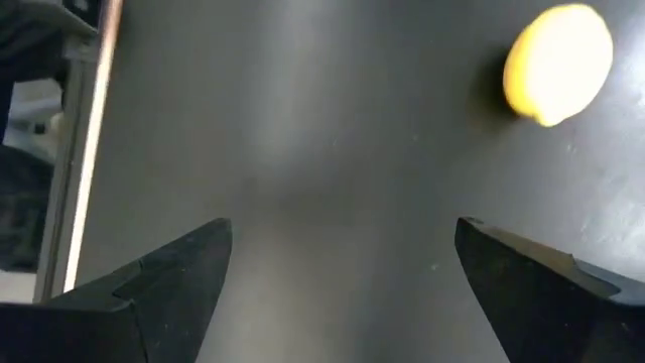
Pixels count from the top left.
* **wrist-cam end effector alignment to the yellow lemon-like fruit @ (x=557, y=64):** Right: 15.9 cm, up: 5.3 cm
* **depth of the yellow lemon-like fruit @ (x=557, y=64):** 23.2 cm
